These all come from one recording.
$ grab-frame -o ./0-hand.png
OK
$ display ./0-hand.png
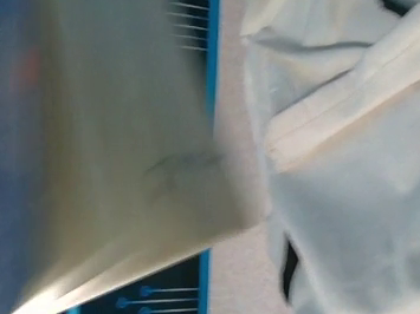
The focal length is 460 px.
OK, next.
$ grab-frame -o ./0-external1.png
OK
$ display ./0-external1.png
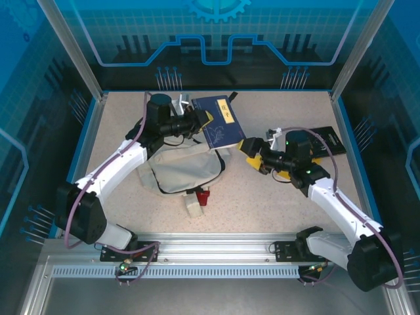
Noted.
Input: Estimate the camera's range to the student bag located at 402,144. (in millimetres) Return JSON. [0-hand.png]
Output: {"value_mm": 295}
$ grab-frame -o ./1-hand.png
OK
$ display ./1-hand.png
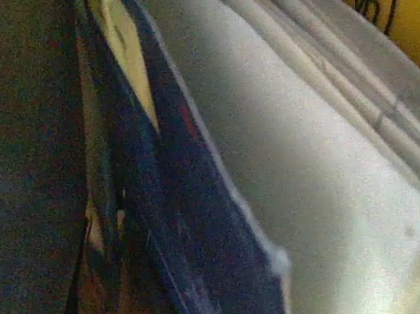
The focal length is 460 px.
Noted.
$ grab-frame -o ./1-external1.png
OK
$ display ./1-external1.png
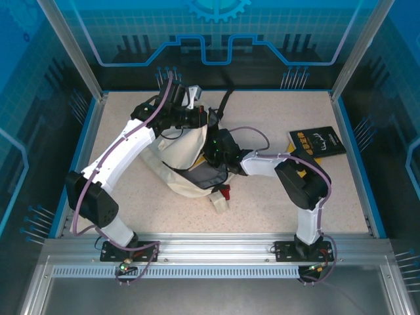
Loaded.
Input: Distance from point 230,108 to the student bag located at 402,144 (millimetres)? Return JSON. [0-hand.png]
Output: {"value_mm": 432}
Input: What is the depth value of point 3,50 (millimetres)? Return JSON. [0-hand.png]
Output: {"value_mm": 111}
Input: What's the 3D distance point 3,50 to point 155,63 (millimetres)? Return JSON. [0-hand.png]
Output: {"value_mm": 48}
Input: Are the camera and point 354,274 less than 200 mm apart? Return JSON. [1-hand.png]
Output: {"value": true}
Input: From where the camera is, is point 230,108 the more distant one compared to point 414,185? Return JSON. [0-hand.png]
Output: {"value": true}
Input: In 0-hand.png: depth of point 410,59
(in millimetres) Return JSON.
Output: {"value_mm": 287}
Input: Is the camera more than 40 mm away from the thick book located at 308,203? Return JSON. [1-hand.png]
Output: {"value": true}
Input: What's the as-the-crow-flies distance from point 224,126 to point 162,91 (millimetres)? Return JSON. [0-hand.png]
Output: {"value_mm": 650}
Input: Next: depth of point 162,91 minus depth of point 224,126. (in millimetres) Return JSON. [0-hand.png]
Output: {"value_mm": -648}
